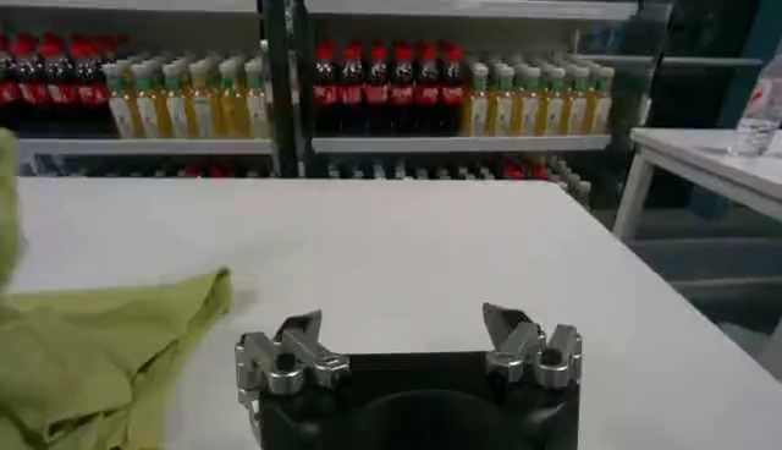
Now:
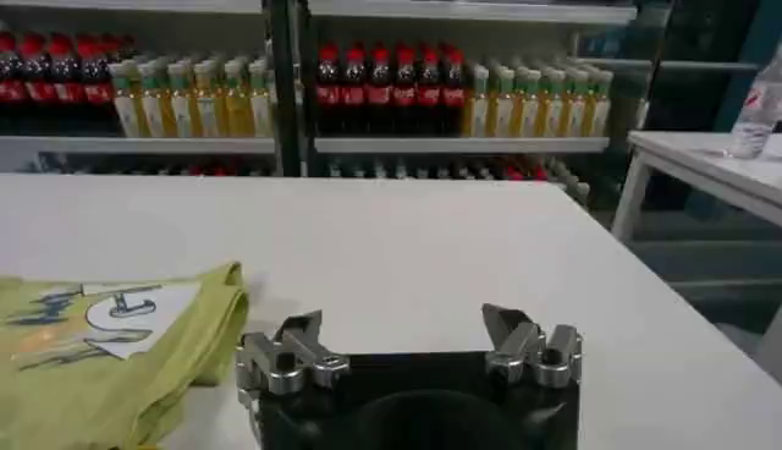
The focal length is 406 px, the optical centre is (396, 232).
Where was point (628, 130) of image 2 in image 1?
[630, 127]
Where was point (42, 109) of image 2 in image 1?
[36, 111]
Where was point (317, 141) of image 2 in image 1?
[314, 141]
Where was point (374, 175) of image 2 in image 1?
[373, 175]
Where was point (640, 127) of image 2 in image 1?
[642, 125]
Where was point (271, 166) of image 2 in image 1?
[268, 167]
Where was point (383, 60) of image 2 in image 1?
[380, 58]
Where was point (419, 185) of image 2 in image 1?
[418, 185]
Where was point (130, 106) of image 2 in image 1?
[124, 107]
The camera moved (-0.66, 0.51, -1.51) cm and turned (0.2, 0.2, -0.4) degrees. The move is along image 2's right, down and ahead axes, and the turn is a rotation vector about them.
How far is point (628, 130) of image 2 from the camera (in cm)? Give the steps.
Match in image 1: (630, 127)
Lens distortion: small
With the camera's turn undone = (630, 127) rotated by (-0.2, -0.2, 0.4) degrees = (629, 130)
Disparity in x = 629 - 628 = 1 px, too small to triangulate
Estimated depth ~ 114.0 cm
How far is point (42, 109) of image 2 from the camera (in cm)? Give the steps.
Match in image 1: (36, 111)
Lens distortion: small
With the camera's turn undone = (36, 111) rotated by (-0.2, -0.2, 0.4) degrees = (35, 110)
Disparity in x = 35 - 42 = -7 px, too small to triangulate
Estimated depth ~ 109.6 cm
